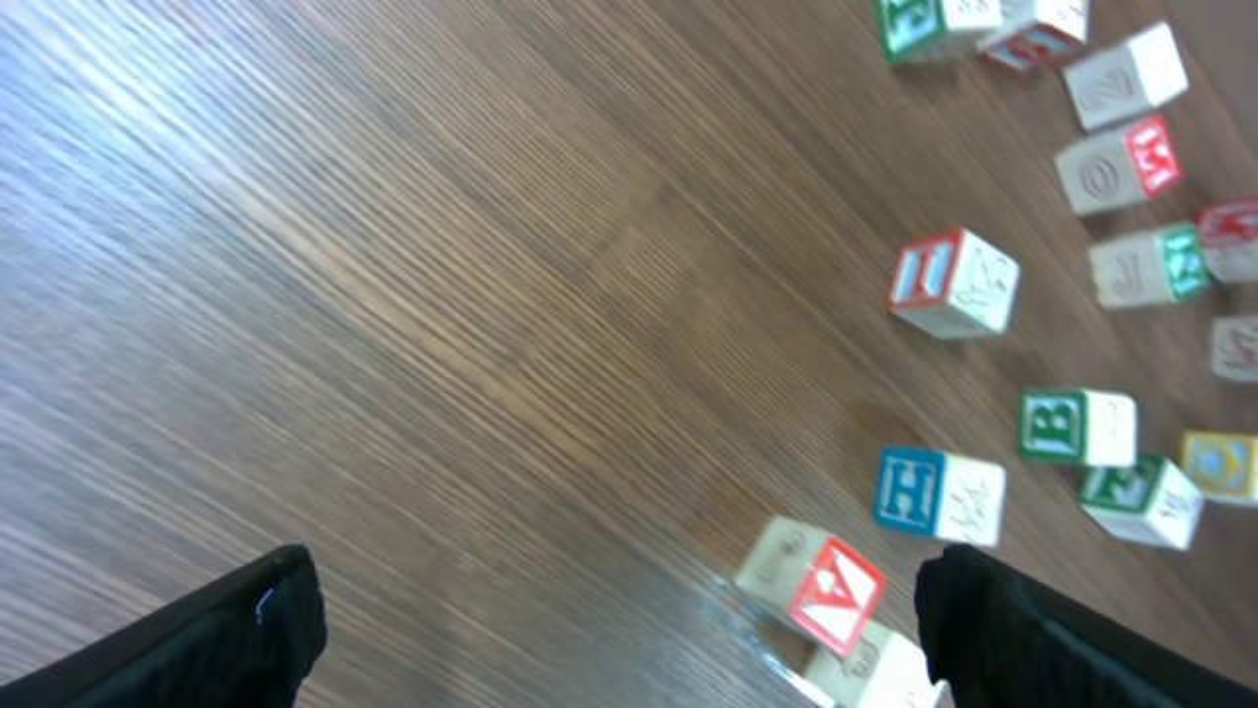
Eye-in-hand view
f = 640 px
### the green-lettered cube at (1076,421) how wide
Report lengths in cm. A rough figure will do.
roughly 3 cm

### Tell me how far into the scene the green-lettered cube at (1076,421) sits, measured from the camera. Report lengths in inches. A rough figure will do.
Roughly 10 in.

